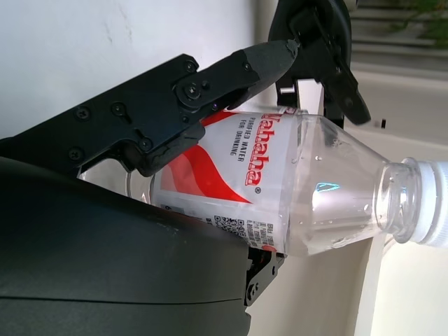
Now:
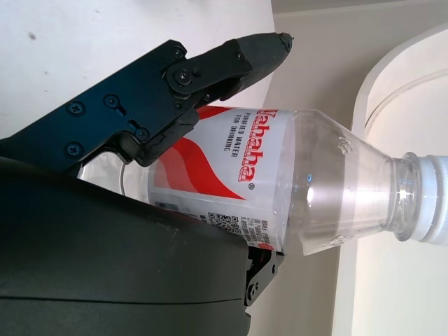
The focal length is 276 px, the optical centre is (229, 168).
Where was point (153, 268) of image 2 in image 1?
on the gripper
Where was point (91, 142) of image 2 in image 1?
on the gripper
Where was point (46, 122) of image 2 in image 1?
on the gripper
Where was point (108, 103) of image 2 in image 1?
on the gripper
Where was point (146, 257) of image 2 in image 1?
on the gripper
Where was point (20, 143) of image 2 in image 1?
on the gripper
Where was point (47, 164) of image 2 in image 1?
on the gripper
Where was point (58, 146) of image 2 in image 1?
on the gripper
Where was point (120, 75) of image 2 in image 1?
on the gripper
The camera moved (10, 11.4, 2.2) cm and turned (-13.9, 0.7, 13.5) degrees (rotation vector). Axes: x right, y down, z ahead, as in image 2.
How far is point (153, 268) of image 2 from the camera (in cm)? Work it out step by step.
Same point in image 1: it moves with the camera, so can't triangulate
Depth by eye ≈ 6.3 cm
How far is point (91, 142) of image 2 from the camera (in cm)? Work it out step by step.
Same point in image 1: it moves with the camera, so can't triangulate
Depth by eye ≈ 6.9 cm
